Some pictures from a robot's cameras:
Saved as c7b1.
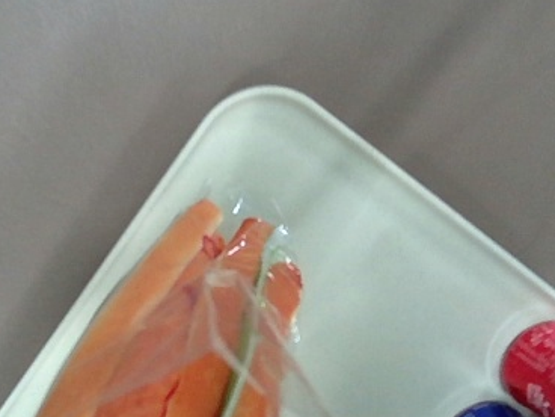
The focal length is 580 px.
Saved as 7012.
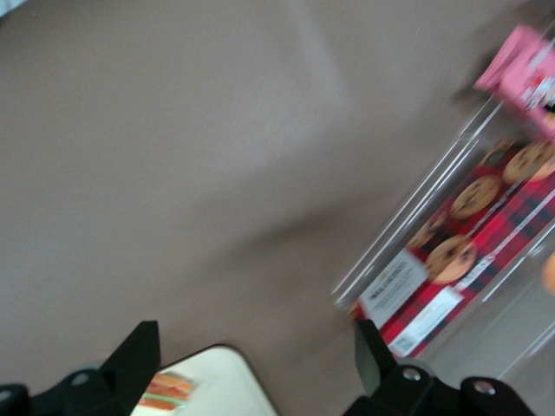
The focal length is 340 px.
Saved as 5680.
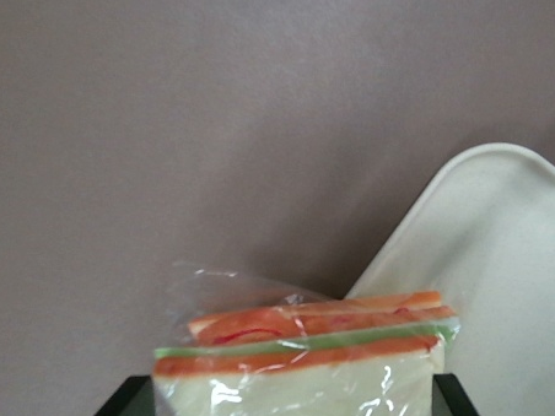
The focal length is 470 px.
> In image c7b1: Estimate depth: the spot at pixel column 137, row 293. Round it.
14 cm
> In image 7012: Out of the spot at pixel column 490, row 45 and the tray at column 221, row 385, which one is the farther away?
The tray at column 221, row 385
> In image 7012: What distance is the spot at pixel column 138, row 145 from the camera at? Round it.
39 cm
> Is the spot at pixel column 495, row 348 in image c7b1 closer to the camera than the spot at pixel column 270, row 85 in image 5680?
No
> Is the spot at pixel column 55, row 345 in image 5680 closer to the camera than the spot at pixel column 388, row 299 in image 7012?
Yes
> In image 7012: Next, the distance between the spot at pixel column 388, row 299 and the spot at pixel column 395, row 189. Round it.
13 cm
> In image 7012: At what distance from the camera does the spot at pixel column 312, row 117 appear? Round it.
37 cm
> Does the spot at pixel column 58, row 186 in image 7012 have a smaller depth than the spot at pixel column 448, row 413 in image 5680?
No
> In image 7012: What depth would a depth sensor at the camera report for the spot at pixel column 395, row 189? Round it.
38 cm
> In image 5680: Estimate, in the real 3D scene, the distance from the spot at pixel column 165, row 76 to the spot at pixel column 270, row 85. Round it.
5 cm
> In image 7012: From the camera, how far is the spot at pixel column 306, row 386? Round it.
43 cm
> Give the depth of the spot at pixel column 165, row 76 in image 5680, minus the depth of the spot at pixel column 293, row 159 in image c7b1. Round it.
-4 cm
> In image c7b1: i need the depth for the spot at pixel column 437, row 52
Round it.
27 cm
